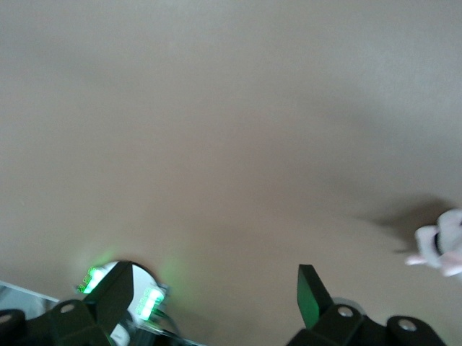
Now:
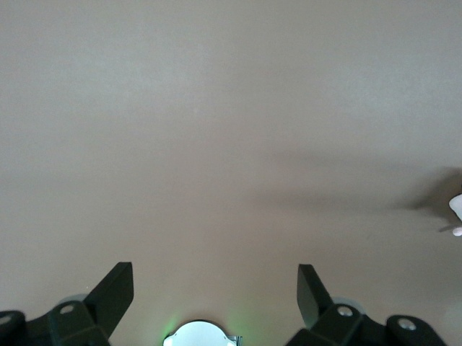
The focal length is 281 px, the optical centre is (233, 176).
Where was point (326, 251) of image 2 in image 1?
[275, 238]
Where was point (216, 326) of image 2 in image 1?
[147, 272]
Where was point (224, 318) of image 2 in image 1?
[157, 267]
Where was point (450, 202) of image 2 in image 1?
[417, 230]
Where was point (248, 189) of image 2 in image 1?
[210, 154]
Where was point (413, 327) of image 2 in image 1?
on the gripper
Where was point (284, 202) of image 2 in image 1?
[245, 178]
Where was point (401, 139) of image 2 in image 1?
[396, 151]
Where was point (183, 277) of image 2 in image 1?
[123, 220]
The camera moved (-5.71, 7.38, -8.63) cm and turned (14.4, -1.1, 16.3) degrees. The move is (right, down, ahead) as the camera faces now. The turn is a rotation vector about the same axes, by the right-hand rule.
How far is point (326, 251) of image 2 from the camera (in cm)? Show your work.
Same point in image 1: (275, 238)
Lens distortion: small
Without the rotation = (275, 238) rotated by (-14.4, 1.1, -16.3) degrees = (312, 300)
Shift in y = 300 - 251 = 49 px
Pixels from centre = 300 - 176 = 124 px
Depth = (focal length * move down - pixels from centre * move ahead) / shift = (281 * 7.38 - 124 * (-8.63)) / 49 = (2073.78 - (-1070.12)) / 49 = 3143.9 / 49 = 64.2 cm
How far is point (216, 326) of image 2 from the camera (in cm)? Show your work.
Same point in image 1: (147, 272)
Lens distortion: small
Without the rotation = (147, 272) rotated by (-14.4, 1.1, -16.3) degrees = (186, 382)
Shift in y = 382 - 326 = 56 px
Pixels from centre = 382 - 176 = 206 px
Depth = (focal length * move down - pixels from centre * move ahead) / shift = (281 * 7.38 - 206 * (-8.63)) / 56 = (2073.78 - (-1777.78)) / 56 = 3851.56 / 56 = 68.8 cm
